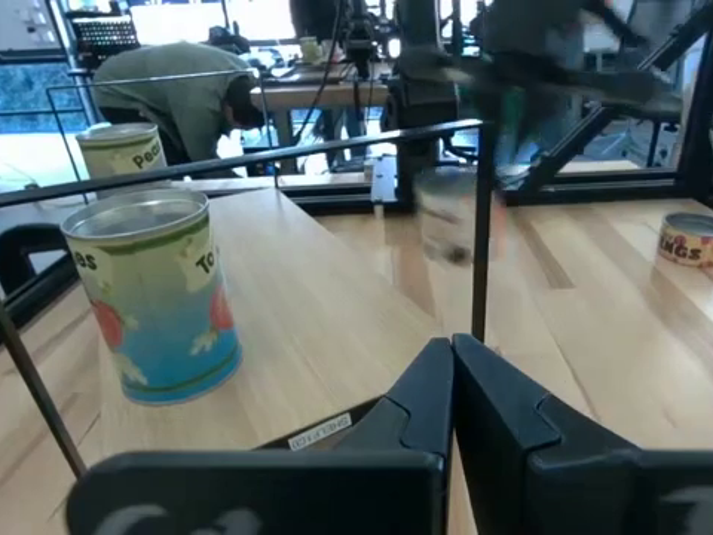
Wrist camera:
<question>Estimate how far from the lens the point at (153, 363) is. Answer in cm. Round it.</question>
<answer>~25 cm</answer>
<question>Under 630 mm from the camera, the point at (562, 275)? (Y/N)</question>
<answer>Y</answer>
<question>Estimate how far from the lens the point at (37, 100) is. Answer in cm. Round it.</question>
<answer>~383 cm</answer>
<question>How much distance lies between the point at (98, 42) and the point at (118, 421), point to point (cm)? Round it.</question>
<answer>~402 cm</answer>
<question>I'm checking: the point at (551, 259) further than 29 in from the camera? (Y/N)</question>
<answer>N</answer>
